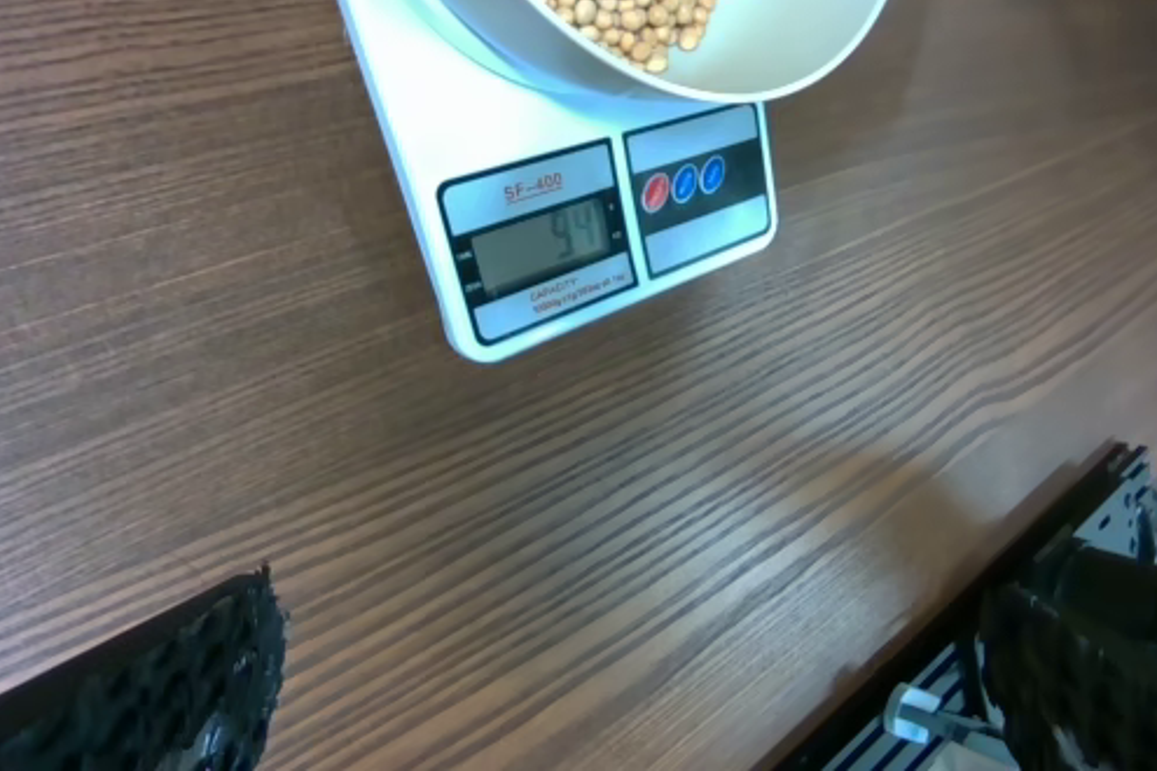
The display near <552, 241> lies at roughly 0.261 m from the camera.
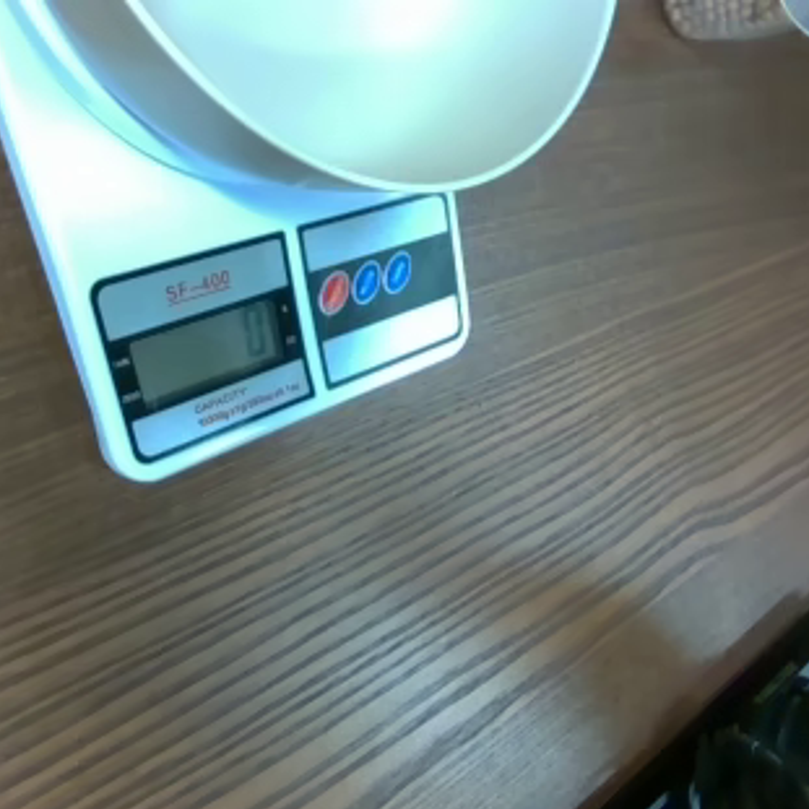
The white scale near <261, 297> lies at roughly 0.267 m from the camera.
